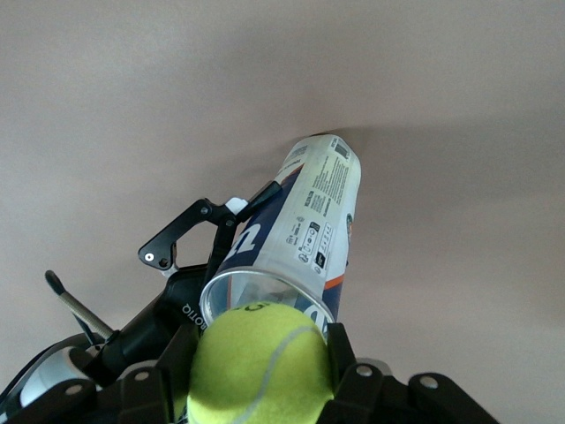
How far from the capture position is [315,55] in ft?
0.952

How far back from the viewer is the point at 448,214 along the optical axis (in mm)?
339

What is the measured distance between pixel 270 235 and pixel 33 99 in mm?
369

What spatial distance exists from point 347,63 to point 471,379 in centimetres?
44.4

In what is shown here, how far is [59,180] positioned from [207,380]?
1.416ft

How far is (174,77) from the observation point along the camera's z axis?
32.8 cm

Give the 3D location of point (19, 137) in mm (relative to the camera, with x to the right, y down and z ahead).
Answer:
(-329, -94, 420)

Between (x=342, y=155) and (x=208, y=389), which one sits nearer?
(x=208, y=389)

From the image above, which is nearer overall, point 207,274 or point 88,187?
point 207,274

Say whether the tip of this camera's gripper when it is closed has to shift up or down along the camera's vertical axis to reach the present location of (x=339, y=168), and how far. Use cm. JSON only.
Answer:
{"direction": "up", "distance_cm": 9.5}

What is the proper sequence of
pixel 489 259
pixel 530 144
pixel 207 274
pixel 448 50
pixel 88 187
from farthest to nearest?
pixel 88 187
pixel 489 259
pixel 530 144
pixel 448 50
pixel 207 274

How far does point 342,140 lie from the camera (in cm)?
31.6

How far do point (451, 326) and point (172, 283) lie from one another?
353mm

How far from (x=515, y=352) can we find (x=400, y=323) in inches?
5.43

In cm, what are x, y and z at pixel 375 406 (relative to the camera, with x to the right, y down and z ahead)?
(2.5, 5.4, 9.4)

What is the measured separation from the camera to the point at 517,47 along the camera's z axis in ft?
0.823

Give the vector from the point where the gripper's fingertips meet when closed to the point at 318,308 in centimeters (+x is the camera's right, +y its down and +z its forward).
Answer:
(2.7, -1.3, 0.2)

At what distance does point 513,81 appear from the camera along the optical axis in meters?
0.263

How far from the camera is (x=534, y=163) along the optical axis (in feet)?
0.959

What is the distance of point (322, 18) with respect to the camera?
27.4 cm

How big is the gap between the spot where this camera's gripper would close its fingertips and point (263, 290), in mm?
23

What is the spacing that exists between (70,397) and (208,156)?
29.2cm

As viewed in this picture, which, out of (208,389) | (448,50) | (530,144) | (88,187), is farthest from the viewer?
(88,187)

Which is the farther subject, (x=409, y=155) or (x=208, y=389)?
(x=409, y=155)

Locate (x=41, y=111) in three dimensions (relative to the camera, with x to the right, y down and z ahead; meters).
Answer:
(-0.281, -0.117, 0.390)

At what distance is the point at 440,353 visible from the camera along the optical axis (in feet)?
1.480

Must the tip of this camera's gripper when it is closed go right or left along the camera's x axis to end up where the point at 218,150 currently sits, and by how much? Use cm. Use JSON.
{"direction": "left", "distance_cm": 5.9}
